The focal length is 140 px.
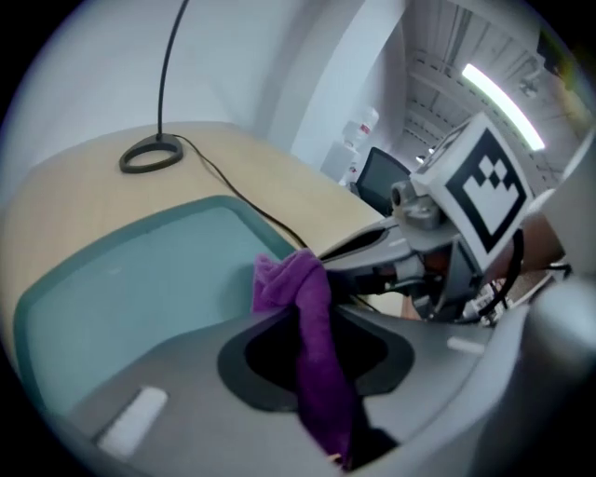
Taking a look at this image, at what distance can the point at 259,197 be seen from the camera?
0.746 feet

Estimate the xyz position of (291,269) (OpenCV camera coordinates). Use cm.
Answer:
(-0.9, 2.7, 11.3)

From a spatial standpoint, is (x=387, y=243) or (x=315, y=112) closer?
(x=387, y=243)

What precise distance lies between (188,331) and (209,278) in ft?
0.161

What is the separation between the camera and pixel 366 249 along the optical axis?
10.6cm

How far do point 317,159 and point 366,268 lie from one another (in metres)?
1.231

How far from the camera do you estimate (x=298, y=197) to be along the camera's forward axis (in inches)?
10.88

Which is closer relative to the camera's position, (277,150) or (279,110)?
(277,150)

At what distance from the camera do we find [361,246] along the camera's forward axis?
144 millimetres

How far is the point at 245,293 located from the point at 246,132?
64.6 centimetres

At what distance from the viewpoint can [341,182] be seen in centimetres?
133.9

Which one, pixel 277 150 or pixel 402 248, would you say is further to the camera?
pixel 277 150

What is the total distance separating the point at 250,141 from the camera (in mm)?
424

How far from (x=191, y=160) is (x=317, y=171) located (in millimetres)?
355

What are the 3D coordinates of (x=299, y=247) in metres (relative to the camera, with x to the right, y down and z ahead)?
(-0.004, 0.014, 0.188)

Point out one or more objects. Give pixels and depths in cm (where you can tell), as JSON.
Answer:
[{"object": "tray", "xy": [141, 280]}, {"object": "cloth", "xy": [302, 298], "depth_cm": 10.6}]

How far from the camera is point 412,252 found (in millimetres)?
73

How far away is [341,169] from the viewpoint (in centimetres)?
122.2
